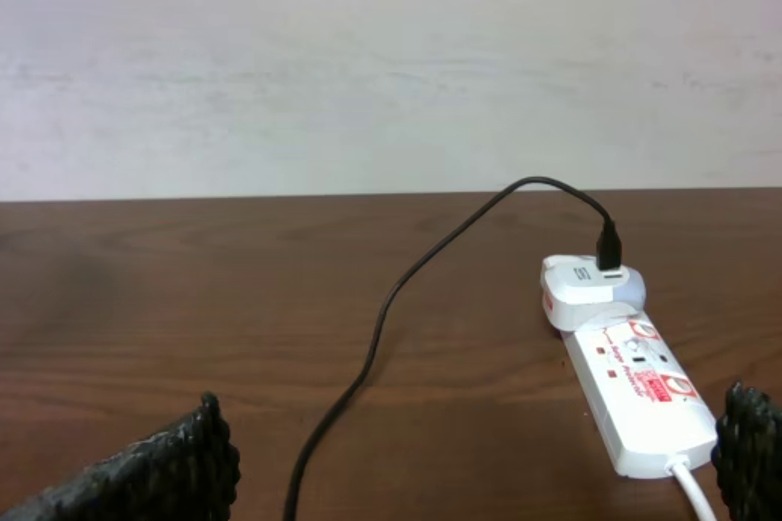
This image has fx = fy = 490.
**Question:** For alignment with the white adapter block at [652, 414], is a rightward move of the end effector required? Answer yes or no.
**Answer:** yes

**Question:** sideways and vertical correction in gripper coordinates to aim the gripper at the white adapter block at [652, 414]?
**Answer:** It's 105 mm right and 117 mm down in the gripper's frame.

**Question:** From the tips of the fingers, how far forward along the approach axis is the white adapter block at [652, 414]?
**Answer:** 145 mm more.

